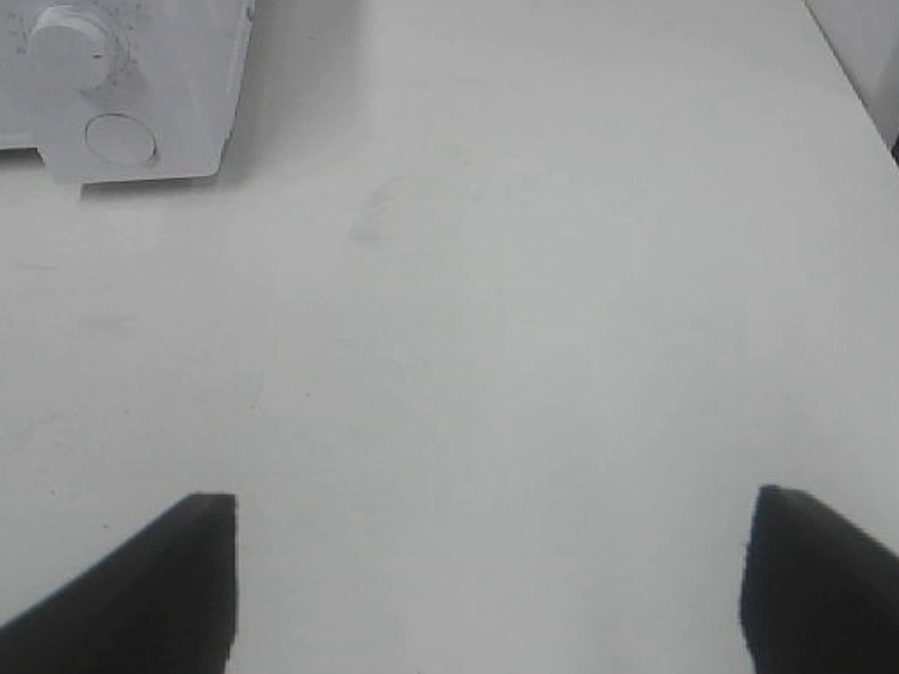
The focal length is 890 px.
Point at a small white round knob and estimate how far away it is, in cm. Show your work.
Position in the image: (73, 50)
Opposite edges: (64, 85), (83, 10)
Size in pixels = √((83 - 64)² + (85 - 10)²) = 77 px
True size ≈ 3.8 cm
Depth = focal length × true size / size in pixels = 890 × 3.8 / 77 = 43.9 cm
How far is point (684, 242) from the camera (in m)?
0.493
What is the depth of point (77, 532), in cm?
38.8
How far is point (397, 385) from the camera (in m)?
0.433
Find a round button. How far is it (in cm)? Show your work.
Position in the image: (118, 139)
Opposite edges: (86, 140), (153, 140)
Size in pixels = 153 - 86 = 67 px
True size ≈ 3.5 cm
Depth = focal length × true size / size in pixels = 890 × 3.5 / 67 = 46.5 cm
